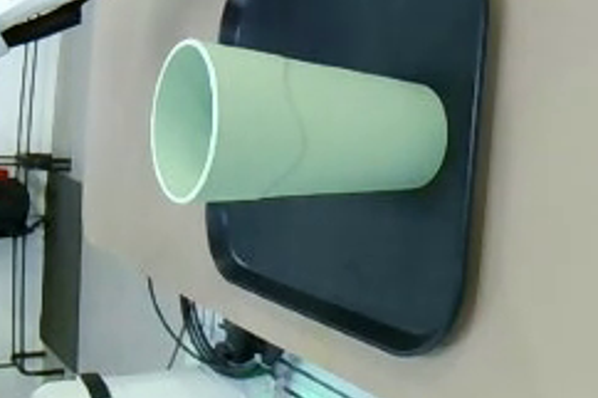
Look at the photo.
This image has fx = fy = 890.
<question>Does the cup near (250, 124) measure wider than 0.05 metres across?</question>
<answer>yes</answer>
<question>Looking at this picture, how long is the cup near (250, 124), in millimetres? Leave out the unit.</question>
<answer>173</answer>
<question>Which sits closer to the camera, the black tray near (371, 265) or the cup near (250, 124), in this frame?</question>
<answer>cup</answer>
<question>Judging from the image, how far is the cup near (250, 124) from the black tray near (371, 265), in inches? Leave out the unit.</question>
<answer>7.2</answer>
